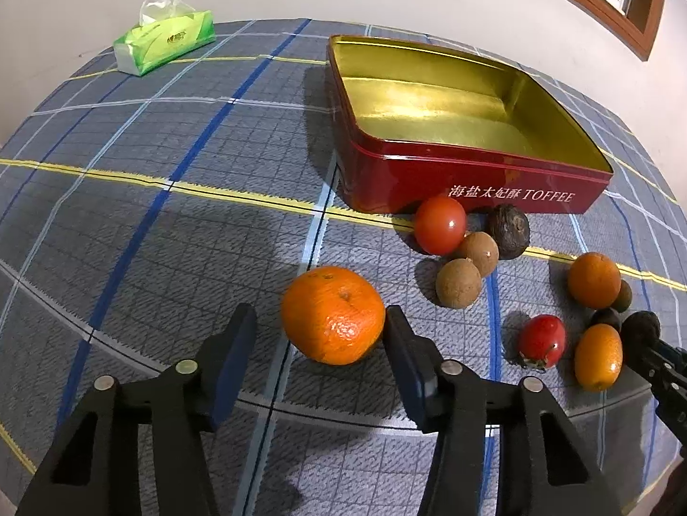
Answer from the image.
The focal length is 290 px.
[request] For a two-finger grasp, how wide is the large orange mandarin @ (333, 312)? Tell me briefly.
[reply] About 3.9 cm across.
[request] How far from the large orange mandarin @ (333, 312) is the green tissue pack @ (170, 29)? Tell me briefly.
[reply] Around 40.6 cm, point to point.
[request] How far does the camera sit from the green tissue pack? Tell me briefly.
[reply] 28.2 cm, roughly.
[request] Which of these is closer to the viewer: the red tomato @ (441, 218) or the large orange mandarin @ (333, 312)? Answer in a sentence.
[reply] I'd say the large orange mandarin.
